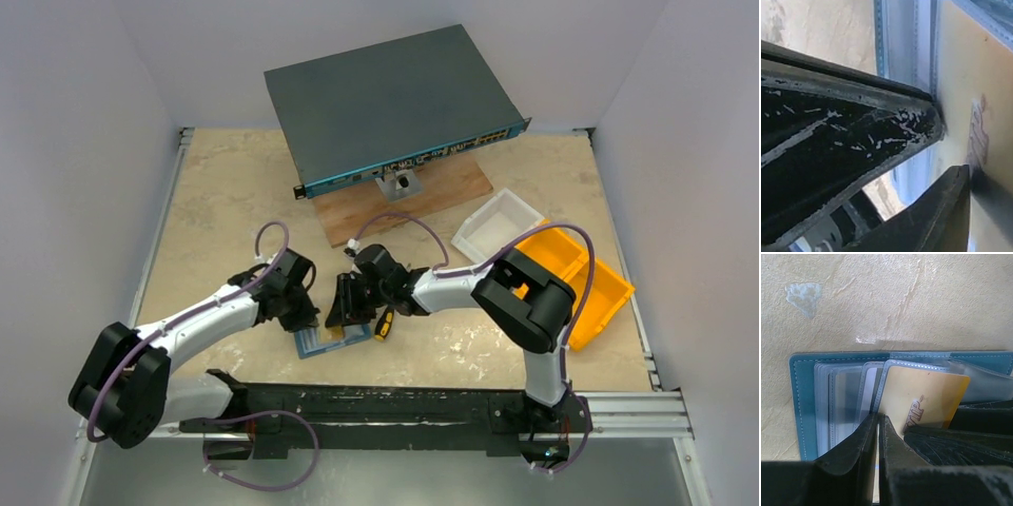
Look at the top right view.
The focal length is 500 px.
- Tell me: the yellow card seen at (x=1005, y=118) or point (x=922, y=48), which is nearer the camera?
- The yellow card seen at (x=1005, y=118).
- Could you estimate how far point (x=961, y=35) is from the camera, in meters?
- Around 0.135 m.
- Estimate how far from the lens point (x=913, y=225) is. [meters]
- Around 0.094 m.
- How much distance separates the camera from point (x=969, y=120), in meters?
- Around 0.140 m.
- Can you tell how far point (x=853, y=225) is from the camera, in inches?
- Around 12.3 in.
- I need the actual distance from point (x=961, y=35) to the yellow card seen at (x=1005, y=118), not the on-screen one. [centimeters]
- Around 2.7 cm.
